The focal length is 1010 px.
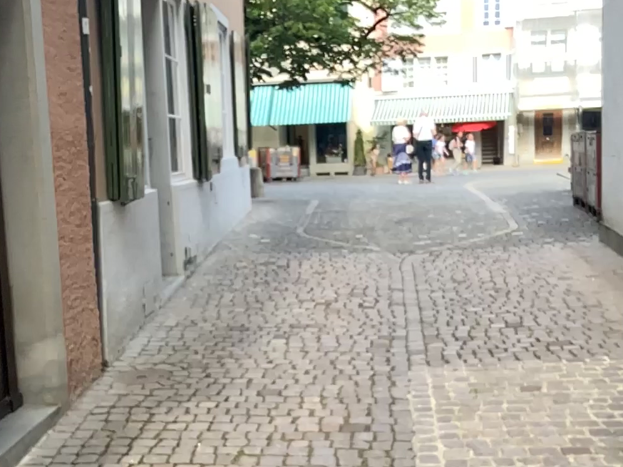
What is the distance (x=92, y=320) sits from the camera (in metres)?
4.95

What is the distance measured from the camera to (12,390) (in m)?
4.25

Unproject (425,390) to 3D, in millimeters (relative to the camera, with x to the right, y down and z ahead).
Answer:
(533, 735, 4696)

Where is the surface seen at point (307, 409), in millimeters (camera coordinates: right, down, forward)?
(-16, 787, 4485)

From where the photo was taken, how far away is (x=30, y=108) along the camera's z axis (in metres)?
4.36

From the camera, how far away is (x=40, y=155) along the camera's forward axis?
4404 mm

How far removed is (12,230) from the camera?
4.26 meters

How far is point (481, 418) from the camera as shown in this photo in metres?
4.24

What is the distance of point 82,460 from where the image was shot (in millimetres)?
3865

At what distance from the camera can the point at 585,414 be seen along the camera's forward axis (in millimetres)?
4215

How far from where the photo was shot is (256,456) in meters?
3.90
